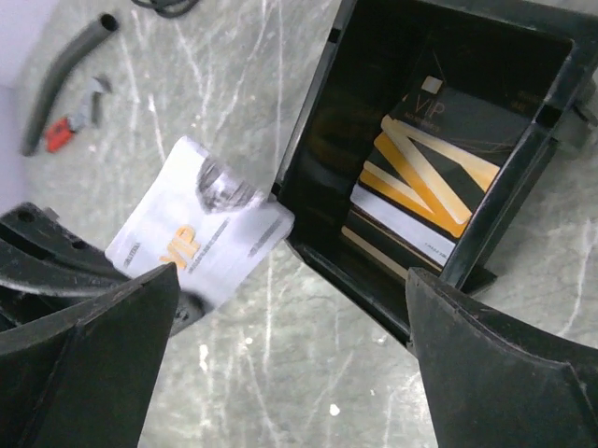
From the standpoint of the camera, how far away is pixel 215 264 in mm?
182

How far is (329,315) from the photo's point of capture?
321 mm

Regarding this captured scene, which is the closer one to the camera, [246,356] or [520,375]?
[520,375]

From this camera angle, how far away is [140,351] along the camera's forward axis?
11.6cm

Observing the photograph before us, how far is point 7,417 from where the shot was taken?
6.6cm

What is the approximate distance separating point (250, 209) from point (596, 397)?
129 mm

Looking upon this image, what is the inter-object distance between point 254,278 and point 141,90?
0.285 metres

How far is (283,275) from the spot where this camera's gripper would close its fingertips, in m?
0.204

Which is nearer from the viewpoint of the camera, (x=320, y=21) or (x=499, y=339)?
(x=499, y=339)

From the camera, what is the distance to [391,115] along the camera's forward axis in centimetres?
26.1

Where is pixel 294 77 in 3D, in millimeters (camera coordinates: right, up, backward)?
(-3, 120, -329)

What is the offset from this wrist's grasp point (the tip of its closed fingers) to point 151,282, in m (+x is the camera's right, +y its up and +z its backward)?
(-0.042, 0.000, 0.025)

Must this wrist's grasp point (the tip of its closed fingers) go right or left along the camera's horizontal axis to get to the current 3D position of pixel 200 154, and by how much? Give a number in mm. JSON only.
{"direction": "left", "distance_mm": 35}

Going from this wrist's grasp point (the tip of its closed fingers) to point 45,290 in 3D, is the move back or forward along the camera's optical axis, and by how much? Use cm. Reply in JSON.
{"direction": "forward", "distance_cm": 4.5}

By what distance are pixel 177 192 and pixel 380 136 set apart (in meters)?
0.151

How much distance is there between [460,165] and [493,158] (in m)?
0.019

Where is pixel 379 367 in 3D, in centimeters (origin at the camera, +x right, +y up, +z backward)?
(5.9, -10.4, -29.3)

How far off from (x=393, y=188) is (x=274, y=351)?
19.3 centimetres

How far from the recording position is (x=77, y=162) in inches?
25.19

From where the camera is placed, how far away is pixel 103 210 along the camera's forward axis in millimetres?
588

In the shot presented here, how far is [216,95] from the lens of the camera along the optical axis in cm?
39.9

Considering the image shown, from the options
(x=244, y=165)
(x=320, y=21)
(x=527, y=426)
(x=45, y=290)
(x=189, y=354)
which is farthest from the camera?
(x=189, y=354)

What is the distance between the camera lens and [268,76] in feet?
1.143

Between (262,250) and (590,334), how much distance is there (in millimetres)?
177

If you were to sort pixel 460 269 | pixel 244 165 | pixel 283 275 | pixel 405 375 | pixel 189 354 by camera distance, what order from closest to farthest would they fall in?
pixel 460 269
pixel 405 375
pixel 283 275
pixel 244 165
pixel 189 354

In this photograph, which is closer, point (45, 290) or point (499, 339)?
point (499, 339)

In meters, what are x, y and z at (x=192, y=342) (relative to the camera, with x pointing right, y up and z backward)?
(-0.119, -0.132, -0.454)
